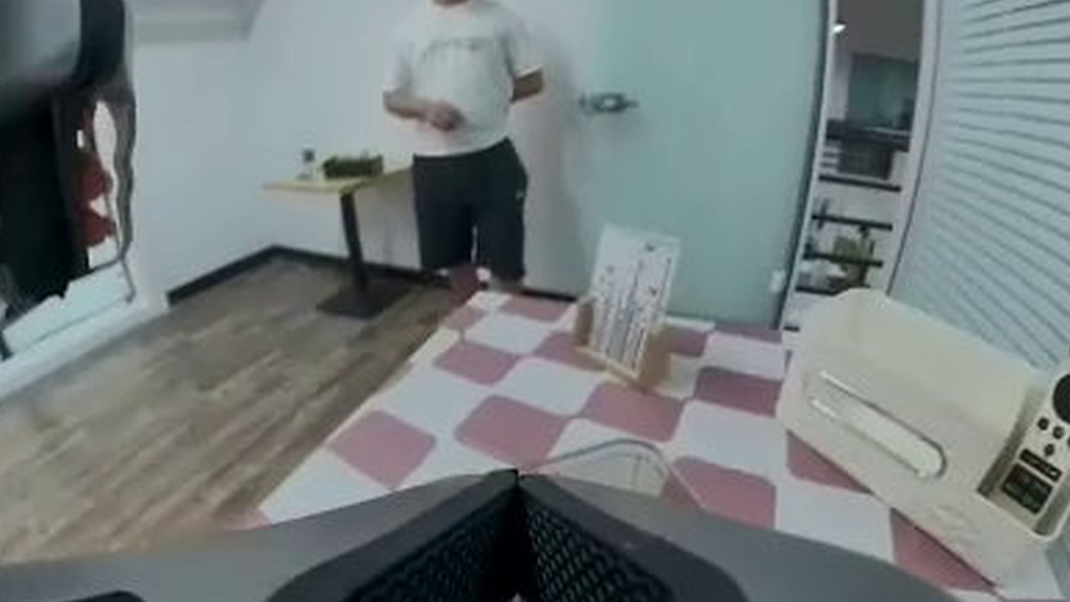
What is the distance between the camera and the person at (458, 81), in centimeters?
130.4 cm

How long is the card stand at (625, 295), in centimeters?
15.2 cm

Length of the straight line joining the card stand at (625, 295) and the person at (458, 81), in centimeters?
113.0 cm

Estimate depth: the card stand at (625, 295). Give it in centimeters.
41.7 cm

